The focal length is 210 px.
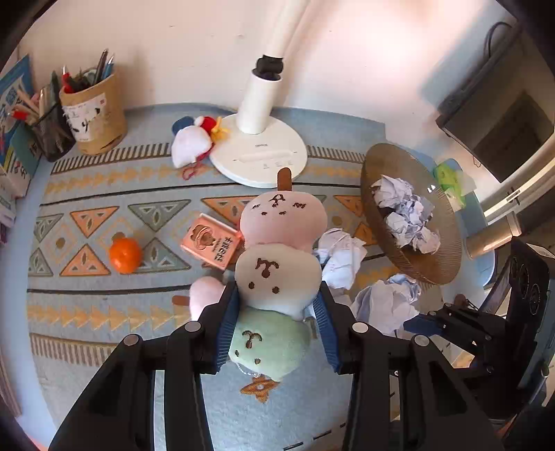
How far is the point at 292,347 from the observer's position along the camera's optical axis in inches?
3.79

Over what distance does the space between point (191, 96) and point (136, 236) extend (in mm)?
250

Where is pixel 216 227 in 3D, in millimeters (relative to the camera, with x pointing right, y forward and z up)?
(-65, 230, 4)

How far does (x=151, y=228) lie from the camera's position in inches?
8.84

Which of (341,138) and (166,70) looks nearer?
(166,70)

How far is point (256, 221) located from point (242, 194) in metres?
0.163

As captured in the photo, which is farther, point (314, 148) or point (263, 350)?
point (314, 148)

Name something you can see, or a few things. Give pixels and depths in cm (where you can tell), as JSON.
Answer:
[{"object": "pen holder", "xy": [93, 115]}, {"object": "pink snack box", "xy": [211, 241], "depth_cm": 22.2}, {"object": "small white plush", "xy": [190, 146], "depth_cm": 24.7}, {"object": "three-ball dango plush", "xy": [277, 264], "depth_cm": 10.8}]

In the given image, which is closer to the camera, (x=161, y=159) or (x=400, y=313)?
(x=400, y=313)

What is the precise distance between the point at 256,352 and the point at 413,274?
23.9 centimetres

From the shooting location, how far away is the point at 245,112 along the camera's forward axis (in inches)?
10.91

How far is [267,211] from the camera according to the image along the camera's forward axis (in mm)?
126

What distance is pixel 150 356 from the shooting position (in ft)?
0.198

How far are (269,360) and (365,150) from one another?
0.457m

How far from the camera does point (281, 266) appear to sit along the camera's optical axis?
10.7 cm

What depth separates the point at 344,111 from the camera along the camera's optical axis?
38.6cm

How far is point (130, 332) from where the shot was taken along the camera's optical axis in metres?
0.171

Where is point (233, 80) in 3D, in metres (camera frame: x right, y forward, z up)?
(-0.069, 0.284, 0.249)
